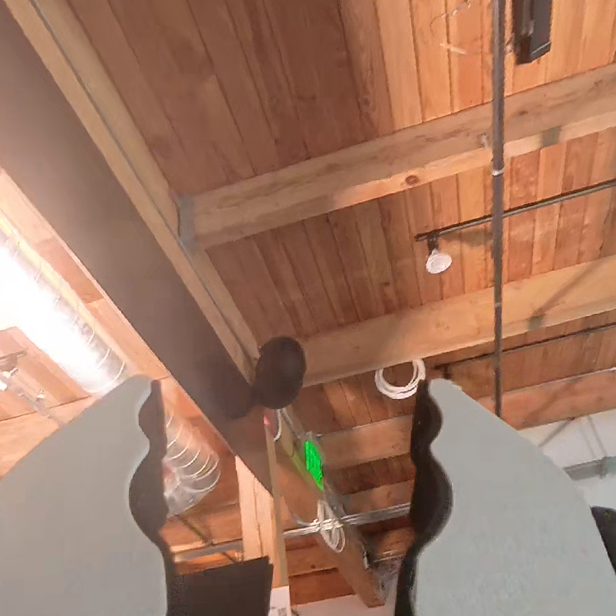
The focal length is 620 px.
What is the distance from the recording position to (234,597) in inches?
30.63

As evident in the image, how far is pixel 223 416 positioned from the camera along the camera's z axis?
2695mm

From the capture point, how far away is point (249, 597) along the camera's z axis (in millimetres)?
771

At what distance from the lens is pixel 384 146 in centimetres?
289.5

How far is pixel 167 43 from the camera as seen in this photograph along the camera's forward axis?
2534 mm

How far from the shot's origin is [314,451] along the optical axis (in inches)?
158.19

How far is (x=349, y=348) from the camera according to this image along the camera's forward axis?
3772 mm

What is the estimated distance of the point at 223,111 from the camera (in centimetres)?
276.2
